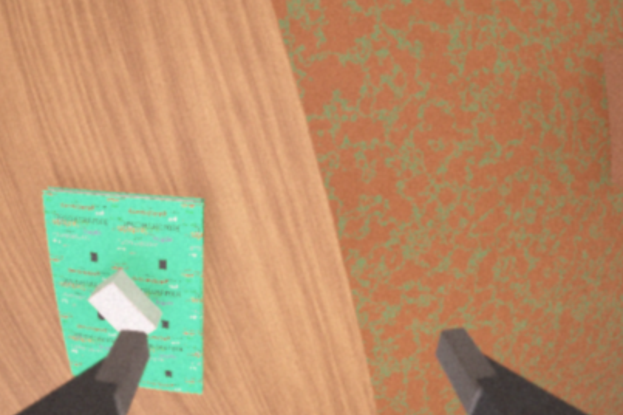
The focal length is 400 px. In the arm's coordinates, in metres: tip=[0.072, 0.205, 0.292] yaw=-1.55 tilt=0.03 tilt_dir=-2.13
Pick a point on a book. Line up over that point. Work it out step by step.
Book: at (147, 257)
Going straight down, the gripper lands at: (270, 160)
Offset right in the picture ≈ -0.115 m
Offset up in the picture ≈ -0.092 m
Picture right, in the arm's axes = (cos(yaw), sin(yaw)) = (cos(-1.55), sin(-1.55)) = (0.021, -1.000)
Picture up, in the arm's axes = (-sin(yaw), cos(yaw)) = (1.000, 0.021)
Move = offset right * picture right + offset up * picture up = -0.115 * (0.021, -1.000) + (-0.092) * (1.000, 0.021) = (-0.094, 0.113) m
New position = tip + move = (0.072, 0.205) + (-0.094, 0.113) = (-0.022, 0.318) m
Length of the move = sqrt((-0.094)^2 + 0.113^2) = 0.147 m
Lined up before the move (within 0.02 m)? 0.147 >= 0.02, so no
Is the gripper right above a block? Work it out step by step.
Block: at (125, 304)
Going straight down, the gripper lands at: (270, 160)
Offset right in the picture ≈ -0.133 m
Offset up in the picture ≈ -0.126 m
Picture right, in the arm's axes = (cos(yaw), sin(yaw)) = (cos(-1.55), sin(-1.55)) = (0.021, -1.000)
Picture up, in the arm's axes = (-sin(yaw), cos(yaw)) = (1.000, 0.021)
Move = offset right * picture right + offset up * picture up = -0.133 * (0.021, -1.000) + (-0.126) * (1.000, 0.021) = (-0.129, 0.130) m
New position = tip + move = (0.072, 0.205) + (-0.129, 0.130) = (-0.057, 0.335) m
Length of the move = sqrt((-0.129)^2 + 0.130^2) = 0.183 m
Lined up (within 0.02 m)? 0.183 >= 0.02, so no
